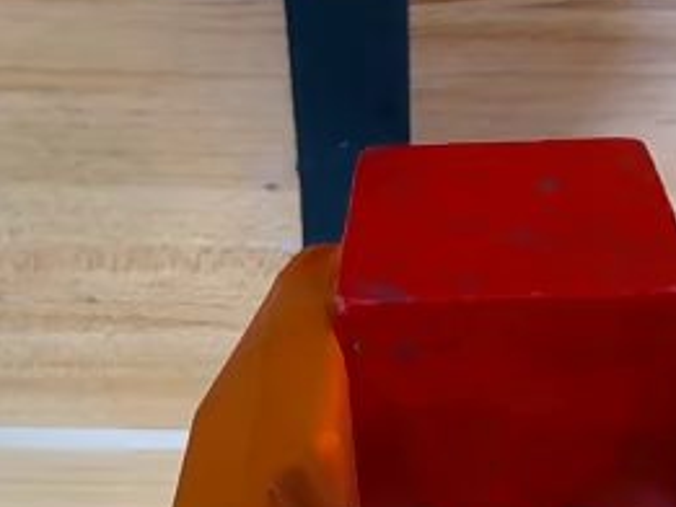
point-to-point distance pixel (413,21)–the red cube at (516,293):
7 centimetres
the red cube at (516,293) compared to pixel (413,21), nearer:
The red cube at (516,293)
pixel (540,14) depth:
16 centimetres
